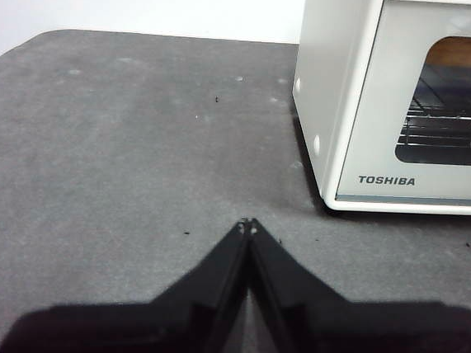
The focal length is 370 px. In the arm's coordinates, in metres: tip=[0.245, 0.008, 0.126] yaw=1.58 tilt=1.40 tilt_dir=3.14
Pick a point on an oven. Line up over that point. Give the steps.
Oven: pixel (365, 81)
Going straight down, the gripper lands: below the picture
Gap right in the picture ≈ 0.069 m
Gap up in the picture ≈ 0.126 m
Picture right, in the arm's axes = (cos(yaw), sin(yaw)) = (cos(1.58), sin(1.58)) = (-0.009, 1.000)
Picture up, in the arm's axes = (-sin(yaw), cos(yaw)) = (-1.000, -0.009)
Move = gap right × picture right + gap up × picture up = 0.069 × (-0.009, 1.000) + 0.126 × (-1.000, -0.009) = (-0.127, 0.068) m
Goal = tip + move = (0.245, 0.008) + (-0.127, 0.068) = (0.118, 0.076) m
Distance to move = √((-0.127)² + 0.068²) = 0.144 m
Already lined up (within 0.02 m)? 0.144 ≥ 0.02, so no
